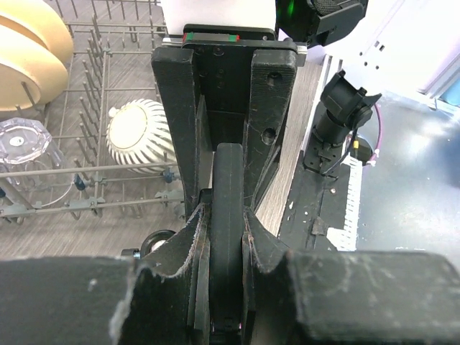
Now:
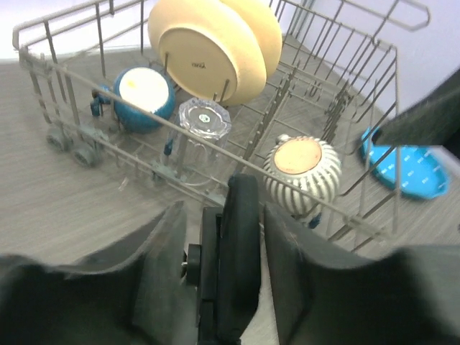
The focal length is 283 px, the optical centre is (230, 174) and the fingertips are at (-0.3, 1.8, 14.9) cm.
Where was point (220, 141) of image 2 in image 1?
[50, 151]
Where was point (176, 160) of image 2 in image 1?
[15, 196]
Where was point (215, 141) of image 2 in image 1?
[45, 153]
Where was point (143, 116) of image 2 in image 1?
out of view
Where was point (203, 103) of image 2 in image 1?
[5, 126]
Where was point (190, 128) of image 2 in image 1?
[6, 161]
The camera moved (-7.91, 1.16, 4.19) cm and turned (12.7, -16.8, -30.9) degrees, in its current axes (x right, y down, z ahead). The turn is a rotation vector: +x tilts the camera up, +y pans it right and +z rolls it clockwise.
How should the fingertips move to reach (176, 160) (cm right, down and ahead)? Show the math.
Same point in image 1: (15, 196)
Lens distortion: small
Corrected for the turn = (15, 196) rotated by (-12.7, 16.8, 30.9) degrees = (122, 172)
Parallax in x = 122 - 176 = -54 px
Pixels from centre = 122 - 230 = -108 px
Depth = (focal length * move right - pixels from centre * move ahead) / parallax = (283 * (-7.91) - (-108) * 4.19) / (-54) = (-2238.53 - (-452.52)) / (-54) = -1786.01 / (-54) = 33.1 cm
Right of the camera = (x - centre x) * depth / focal length = (176 - 230) * 33.1 / 283 = -6.3 cm
Down from the camera = (y - centre y) * depth / focal length = (160 - 174) * 33.1 / 283 = -1.6 cm
Offset = (right, down, depth) - fingertips = (-6.3, -1.6, 33.1) - (-0.3, 1.8, 14.9) = (-6.0, -3.4, 18.2) cm
Would the fingertips close on that exact spot? no
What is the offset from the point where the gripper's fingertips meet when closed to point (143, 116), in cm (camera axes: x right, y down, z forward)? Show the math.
Same point in image 1: out of view, so can't triangulate
Estimated depth: about 35.7 cm
Right of the camera: about -11.1 cm
Down from the camera: about -7.4 cm
Offset = (right, down, depth) - fingertips = (-11.1, -7.4, 35.7) - (-0.3, 1.8, 14.9) = (-10.8, -9.2, 20.8) cm
Would the fingertips close on that exact spot? no
